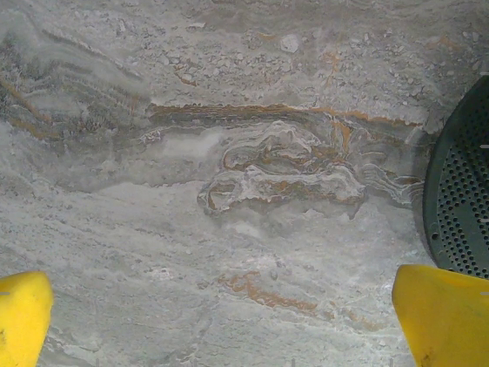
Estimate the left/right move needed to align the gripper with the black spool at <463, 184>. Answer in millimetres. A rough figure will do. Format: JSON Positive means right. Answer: {"right_mm": 156}
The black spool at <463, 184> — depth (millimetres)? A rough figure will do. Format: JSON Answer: {"answer_mm": 215}
